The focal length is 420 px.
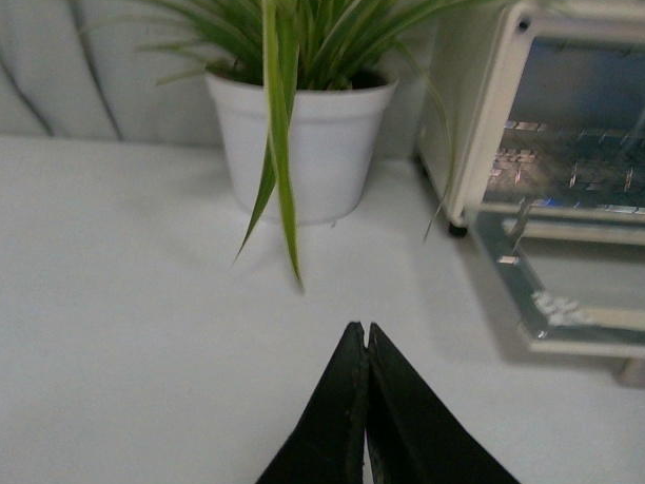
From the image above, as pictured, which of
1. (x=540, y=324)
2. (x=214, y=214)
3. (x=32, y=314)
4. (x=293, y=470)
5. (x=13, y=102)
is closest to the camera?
(x=293, y=470)

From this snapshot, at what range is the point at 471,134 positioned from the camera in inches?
13.76

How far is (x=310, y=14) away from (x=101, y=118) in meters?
0.347

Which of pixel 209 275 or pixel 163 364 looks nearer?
pixel 163 364

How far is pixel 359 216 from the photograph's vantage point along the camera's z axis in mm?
451

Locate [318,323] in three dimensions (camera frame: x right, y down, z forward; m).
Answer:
(-0.003, 0.060, 0.309)

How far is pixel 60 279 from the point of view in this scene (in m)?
0.331

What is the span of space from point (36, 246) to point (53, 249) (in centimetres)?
1.6

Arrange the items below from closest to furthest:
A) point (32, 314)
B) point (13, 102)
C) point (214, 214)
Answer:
point (32, 314), point (214, 214), point (13, 102)

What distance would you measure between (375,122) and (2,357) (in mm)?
335

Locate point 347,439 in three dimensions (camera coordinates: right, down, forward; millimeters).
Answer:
(4, 30, 62)

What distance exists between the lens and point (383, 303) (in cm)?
33.3

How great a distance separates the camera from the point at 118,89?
53.2 cm

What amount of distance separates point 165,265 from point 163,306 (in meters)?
0.054

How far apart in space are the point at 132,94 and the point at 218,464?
1.577 feet

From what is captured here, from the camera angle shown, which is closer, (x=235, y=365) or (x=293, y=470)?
(x=293, y=470)

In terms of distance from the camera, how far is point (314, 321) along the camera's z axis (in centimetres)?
31.1

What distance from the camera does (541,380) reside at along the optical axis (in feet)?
0.909

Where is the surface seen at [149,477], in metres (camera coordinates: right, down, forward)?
(-0.088, 0.119, 0.208)

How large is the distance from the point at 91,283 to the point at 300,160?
0.200 meters

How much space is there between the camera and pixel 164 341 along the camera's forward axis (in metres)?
0.284

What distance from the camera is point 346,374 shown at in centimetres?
7.7

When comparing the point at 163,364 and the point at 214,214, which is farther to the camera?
the point at 214,214
